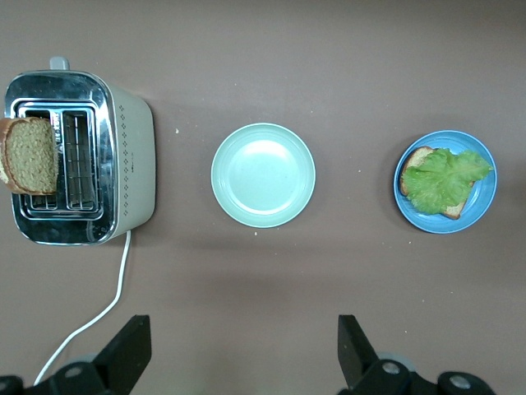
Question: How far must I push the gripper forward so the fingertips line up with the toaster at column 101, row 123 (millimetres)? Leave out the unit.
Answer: 292

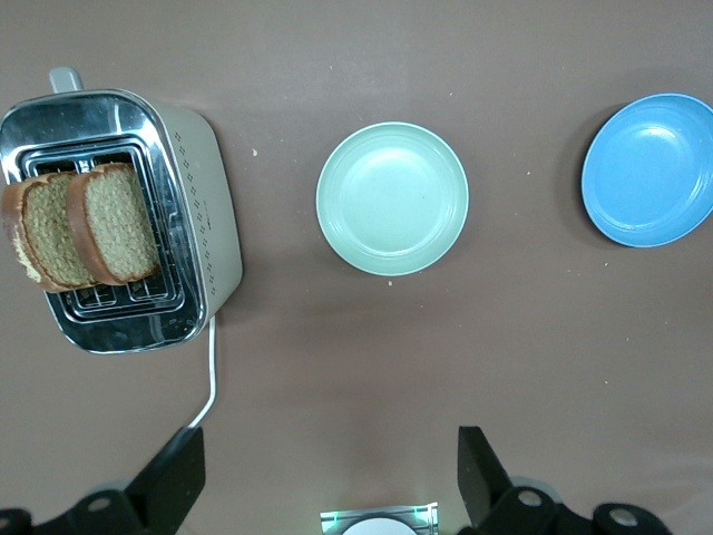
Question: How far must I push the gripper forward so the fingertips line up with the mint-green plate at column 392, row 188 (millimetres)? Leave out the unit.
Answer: 423

